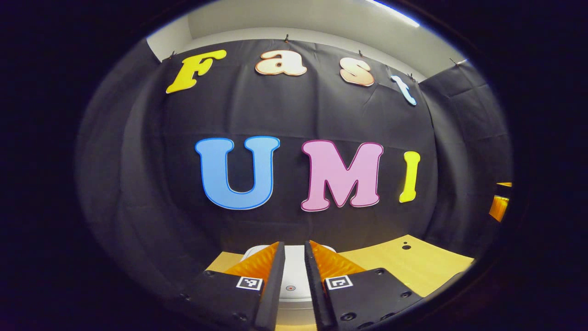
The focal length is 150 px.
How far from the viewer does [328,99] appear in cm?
52.1

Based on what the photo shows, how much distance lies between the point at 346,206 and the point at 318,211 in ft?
0.41

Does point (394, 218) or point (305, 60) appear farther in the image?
point (394, 218)

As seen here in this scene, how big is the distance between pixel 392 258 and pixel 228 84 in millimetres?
1180

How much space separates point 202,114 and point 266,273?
0.63 meters

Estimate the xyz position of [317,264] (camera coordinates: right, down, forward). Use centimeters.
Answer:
(1.5, 7.2, 7.9)

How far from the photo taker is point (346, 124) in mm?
538

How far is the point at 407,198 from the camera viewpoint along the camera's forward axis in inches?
23.94

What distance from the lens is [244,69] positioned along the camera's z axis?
462 mm

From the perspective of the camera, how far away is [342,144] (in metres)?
0.54

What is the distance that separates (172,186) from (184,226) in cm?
23.6

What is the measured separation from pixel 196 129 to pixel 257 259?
0.60m

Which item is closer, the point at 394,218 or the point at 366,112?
the point at 366,112

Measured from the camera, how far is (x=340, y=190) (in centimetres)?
56.3

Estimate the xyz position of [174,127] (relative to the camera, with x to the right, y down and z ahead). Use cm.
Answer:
(-53.5, -21.8, 46.2)

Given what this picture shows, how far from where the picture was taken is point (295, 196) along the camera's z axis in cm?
55.4

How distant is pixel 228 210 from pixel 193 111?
1.657 ft

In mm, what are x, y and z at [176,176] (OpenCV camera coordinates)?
(-523, 32, 493)

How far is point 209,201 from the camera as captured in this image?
0.53m

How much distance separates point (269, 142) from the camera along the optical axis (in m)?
0.51

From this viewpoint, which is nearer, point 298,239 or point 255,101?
point 255,101
